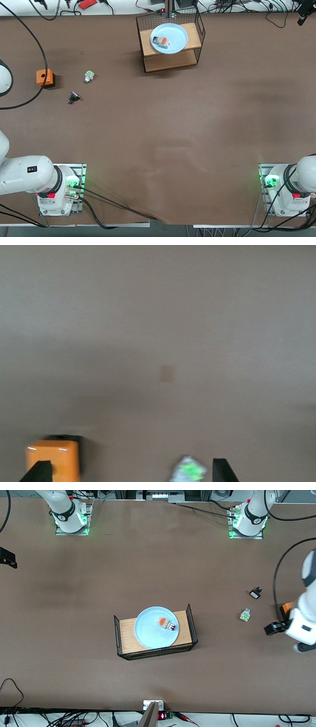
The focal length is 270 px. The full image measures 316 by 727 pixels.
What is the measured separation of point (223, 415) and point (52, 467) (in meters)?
0.303

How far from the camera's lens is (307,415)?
1.521 ft

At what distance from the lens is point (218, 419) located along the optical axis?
47.9cm

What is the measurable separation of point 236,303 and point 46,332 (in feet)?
1.127

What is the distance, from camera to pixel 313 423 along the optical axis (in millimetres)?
464

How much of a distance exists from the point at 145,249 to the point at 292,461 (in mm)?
445

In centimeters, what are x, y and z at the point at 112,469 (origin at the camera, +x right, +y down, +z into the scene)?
(-8.5, 19.7, 50.4)

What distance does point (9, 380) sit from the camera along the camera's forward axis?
0.513 metres

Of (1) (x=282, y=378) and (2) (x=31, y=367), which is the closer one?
(1) (x=282, y=378)

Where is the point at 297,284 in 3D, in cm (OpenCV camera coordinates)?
(23.0, -13.0, 45.0)

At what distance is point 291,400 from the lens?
46.5 cm

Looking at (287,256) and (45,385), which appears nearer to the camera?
(287,256)

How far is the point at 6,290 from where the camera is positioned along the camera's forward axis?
501 millimetres

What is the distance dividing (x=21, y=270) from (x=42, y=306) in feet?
0.256

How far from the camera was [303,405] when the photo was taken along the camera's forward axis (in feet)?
1.520

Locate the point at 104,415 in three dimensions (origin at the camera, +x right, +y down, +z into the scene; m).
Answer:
(-0.098, 0.096, 0.498)

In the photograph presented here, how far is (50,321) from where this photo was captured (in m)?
0.496

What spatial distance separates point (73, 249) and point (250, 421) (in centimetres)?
43.7

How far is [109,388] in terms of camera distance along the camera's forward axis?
19.45 inches

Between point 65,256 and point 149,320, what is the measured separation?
192 mm

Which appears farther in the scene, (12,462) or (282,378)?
(12,462)
